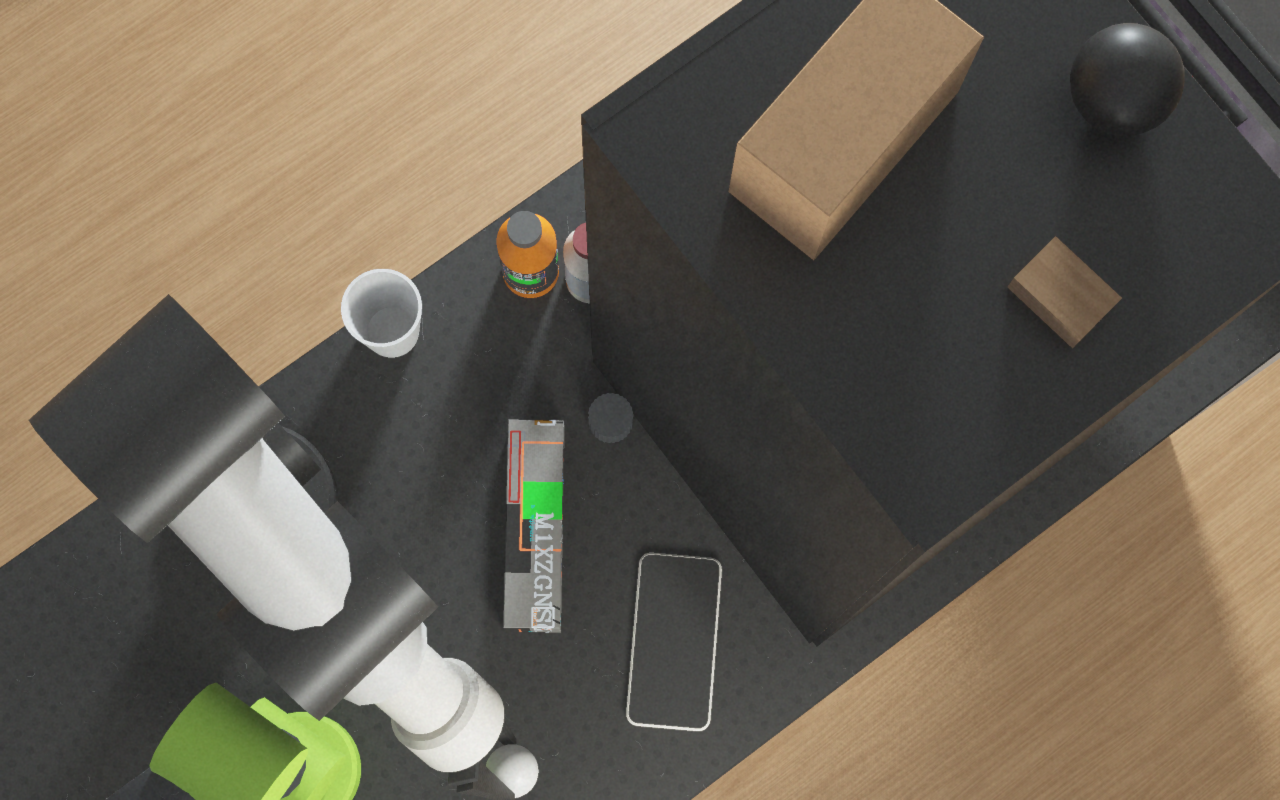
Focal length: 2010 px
1. Tell me if the bottle at (528,254) is farther away than the spot at pixel (308,141).
A. Yes
B. No
B
2. Tell me if the box at (534,526) is farther away than the ball at (1127,79).
A. No
B. Yes
B
3. Tell me if the spot at pixel (843,688) is farther away than the cap at (610,418).
A. Yes
B. No
A
4. Tell me if the spot at pixel (105,244) is farther away than the spot at pixel (74,684).
A. Yes
B. No
A
5. Tell me if the spot at pixel (392,263) is farther away than the spot at pixel (640,682).
A. Yes
B. No
A
6. Estimate depth: the spot at pixel (909,426).
A. 1.6 feet
B. 2.5 feet
C. 3.9 feet
C
